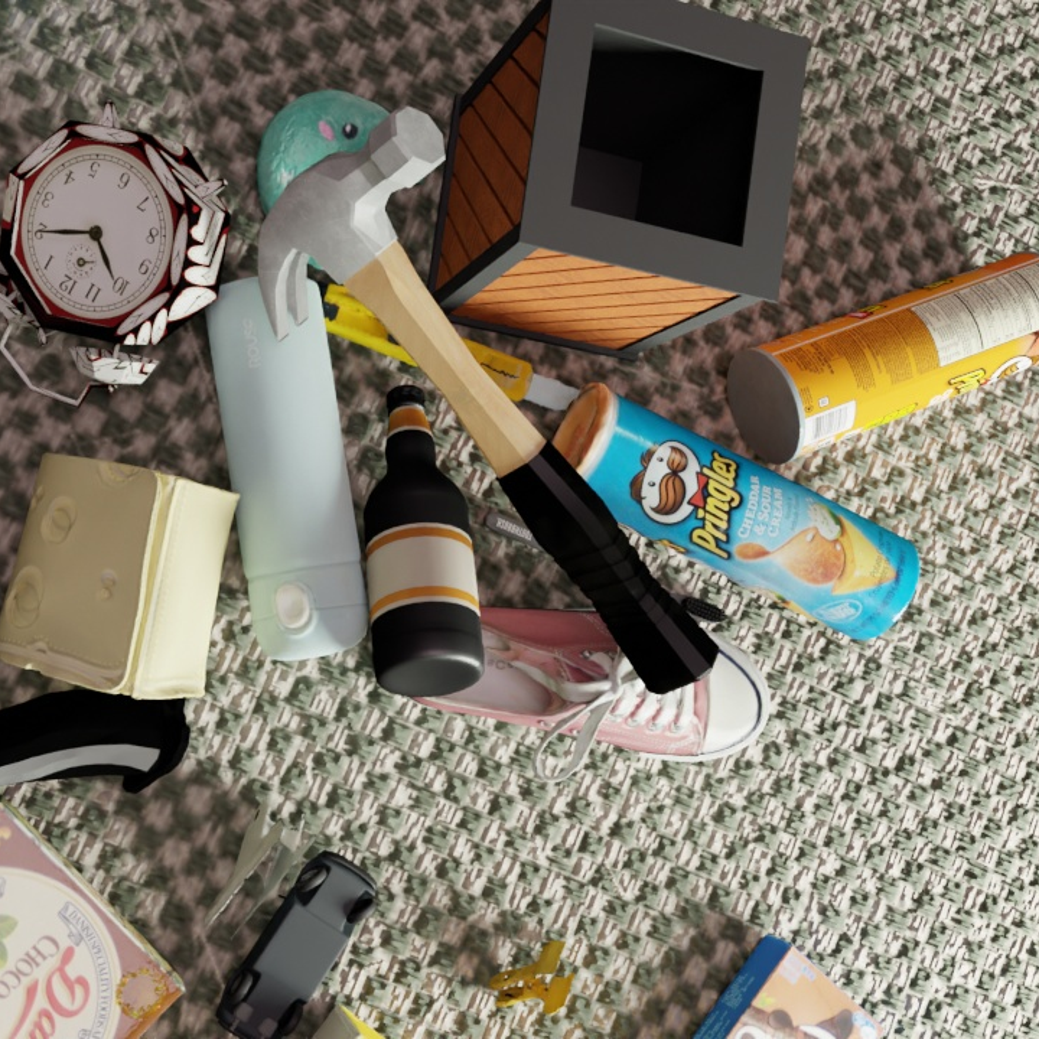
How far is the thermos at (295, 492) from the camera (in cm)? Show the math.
Edges: (254, 277), (312, 659)
Real size across the line of sight ≈ 21.3 cm
Size in the image = √((312 − 254)² + (659 − 277)²) = 386 px
Focal length ≈ 1320 px
Depth = focal length × real size ÷ size in the image = 1320 × 21.3 ÷ 386 = 72.8 cm
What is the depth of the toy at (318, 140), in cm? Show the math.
Edges: (259, 197), (387, 110)
Real size across the line of sight ≈ 9.0 cm
Size in the image = √((387 − 259)² + (197 − 110)²) = 155 px
Depth = focal length × real size ÷ size in the image = 1320 × 9.0 ÷ 155 = 76.6 cm
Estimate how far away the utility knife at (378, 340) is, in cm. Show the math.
Edges: (322, 305), (570, 405)
Real size across the line of sight ≈ 16.0 cm
Size in the image = √((570 − 322)² + (405 − 305)²) = 267 px
Depth = focal length × real size ÷ size in the image = 1320 × 16.0 ÷ 267 = 79.1 cm
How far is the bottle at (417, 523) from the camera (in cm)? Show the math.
Edges: (405, 385), (431, 698)
Real size across the line of sight ≈ 17.5 cm
Size in the image = √((431 − 405)² + (698 − 385)²) = 314 px
Depth = focal length × real size ÷ size in the image = 1320 × 17.5 ÷ 314 = 73.6 cm
